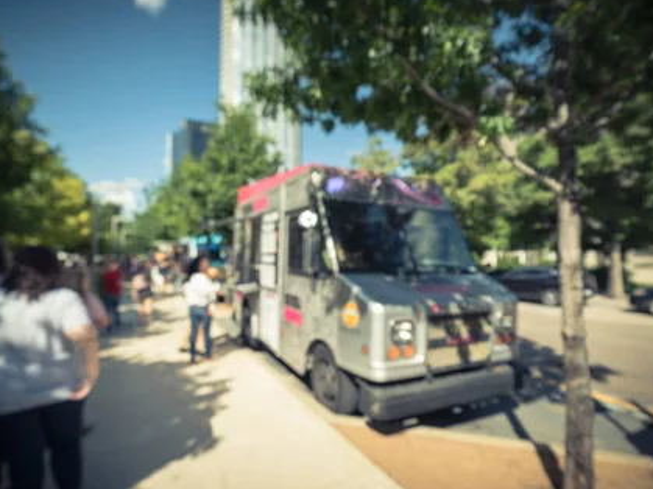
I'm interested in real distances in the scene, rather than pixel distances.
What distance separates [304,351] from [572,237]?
319 cm

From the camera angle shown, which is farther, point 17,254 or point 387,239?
point 387,239

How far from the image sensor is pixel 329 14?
9.82 feet

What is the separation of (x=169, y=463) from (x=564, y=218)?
3912 mm

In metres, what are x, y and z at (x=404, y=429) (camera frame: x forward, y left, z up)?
(4.02, -0.85, -2.02)

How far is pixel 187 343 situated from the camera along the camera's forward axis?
7.23 m

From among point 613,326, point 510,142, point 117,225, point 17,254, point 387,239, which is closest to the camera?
point 17,254

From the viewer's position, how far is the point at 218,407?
439cm

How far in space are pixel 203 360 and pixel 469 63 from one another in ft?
18.8

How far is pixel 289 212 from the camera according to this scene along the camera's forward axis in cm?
526

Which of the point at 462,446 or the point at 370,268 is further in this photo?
the point at 370,268

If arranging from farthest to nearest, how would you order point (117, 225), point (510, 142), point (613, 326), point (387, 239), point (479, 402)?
point (117, 225)
point (613, 326)
point (387, 239)
point (479, 402)
point (510, 142)

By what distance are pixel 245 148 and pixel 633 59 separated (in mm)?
13877

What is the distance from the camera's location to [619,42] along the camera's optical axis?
10.2 ft

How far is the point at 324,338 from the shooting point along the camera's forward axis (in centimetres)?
432

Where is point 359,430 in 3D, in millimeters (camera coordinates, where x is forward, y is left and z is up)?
(3964, -351, -2003)

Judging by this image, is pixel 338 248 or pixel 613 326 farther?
pixel 613 326

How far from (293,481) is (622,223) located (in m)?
17.4

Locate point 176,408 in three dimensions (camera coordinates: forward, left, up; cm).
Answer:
(434, 175, -193)

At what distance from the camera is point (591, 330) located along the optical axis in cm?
995

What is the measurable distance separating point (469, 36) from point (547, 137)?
1.19 metres

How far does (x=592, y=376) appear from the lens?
6155 mm

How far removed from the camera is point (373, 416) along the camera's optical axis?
3.52m
